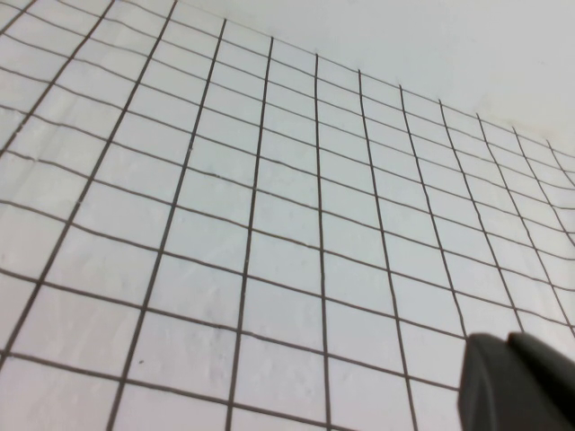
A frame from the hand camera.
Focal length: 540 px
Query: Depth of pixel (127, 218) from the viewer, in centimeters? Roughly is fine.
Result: 31 centimeters
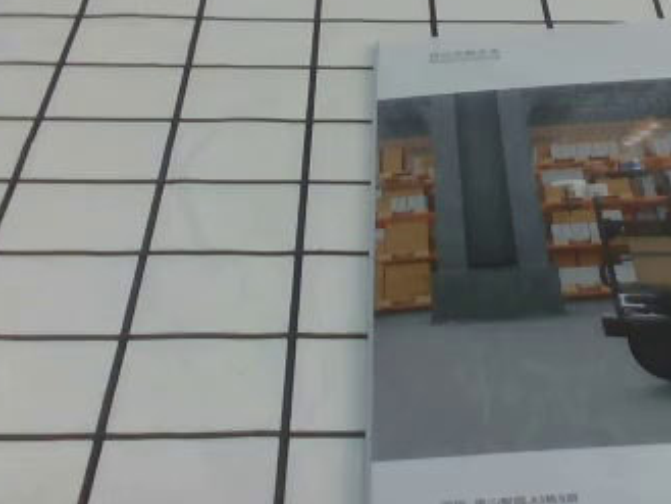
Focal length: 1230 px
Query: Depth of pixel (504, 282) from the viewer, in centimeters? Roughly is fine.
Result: 37 centimeters
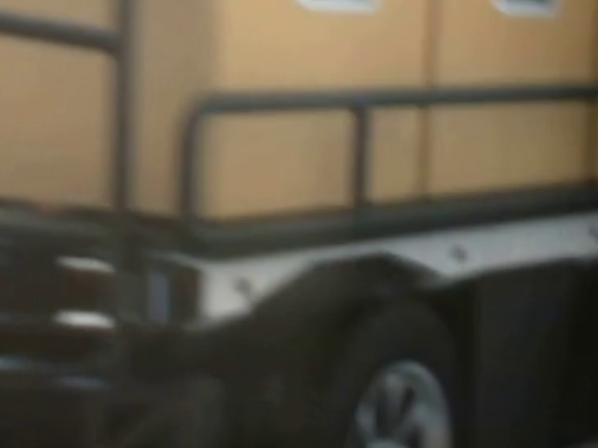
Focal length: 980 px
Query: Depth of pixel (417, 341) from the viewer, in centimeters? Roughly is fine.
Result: 12 centimeters
